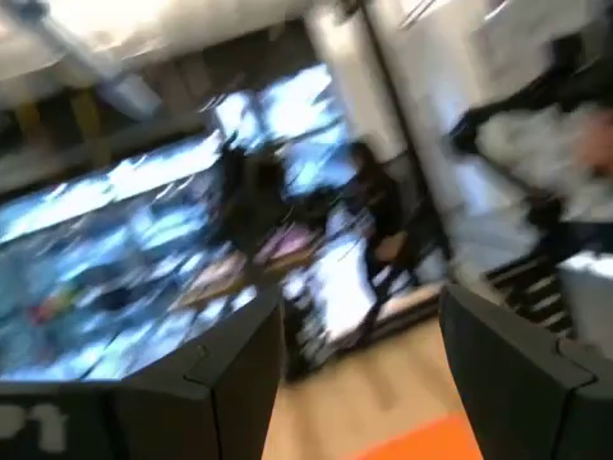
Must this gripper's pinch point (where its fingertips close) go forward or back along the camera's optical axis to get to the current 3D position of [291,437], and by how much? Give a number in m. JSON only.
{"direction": "forward", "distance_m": 0.526}

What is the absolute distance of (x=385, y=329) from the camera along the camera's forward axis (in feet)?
2.793

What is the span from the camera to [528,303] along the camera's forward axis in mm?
860

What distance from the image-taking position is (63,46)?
3.395m

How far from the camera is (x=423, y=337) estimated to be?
78.4cm

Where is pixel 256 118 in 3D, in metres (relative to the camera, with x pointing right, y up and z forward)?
(-0.510, 1.150, 4.308)

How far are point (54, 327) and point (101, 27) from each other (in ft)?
9.264

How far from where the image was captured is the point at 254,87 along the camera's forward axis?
4.289 meters

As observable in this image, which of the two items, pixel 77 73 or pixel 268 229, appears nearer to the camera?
pixel 268 229

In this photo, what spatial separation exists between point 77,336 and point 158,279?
97.4cm

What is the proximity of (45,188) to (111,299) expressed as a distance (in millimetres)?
1290

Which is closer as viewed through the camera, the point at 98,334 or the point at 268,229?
the point at 268,229

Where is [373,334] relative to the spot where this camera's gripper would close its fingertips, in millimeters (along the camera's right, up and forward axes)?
(123, -195, 736)

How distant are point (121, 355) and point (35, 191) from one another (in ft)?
6.049

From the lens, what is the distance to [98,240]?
418.3 centimetres

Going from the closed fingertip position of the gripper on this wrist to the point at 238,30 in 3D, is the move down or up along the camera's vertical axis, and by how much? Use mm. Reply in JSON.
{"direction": "up", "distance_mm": 1953}

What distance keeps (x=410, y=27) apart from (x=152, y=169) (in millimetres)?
2780

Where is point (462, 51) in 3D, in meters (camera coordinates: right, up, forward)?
(1.168, 1.325, 3.014)

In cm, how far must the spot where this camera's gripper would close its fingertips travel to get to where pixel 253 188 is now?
50.3

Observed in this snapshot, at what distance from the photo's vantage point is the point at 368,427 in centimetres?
58.8

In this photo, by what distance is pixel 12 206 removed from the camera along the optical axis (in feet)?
13.751

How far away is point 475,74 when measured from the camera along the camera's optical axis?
9.769 ft

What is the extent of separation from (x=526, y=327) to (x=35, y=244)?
193.71 inches

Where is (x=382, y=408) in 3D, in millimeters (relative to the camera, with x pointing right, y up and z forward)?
(116, -271, 618)

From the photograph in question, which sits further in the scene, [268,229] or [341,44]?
[341,44]
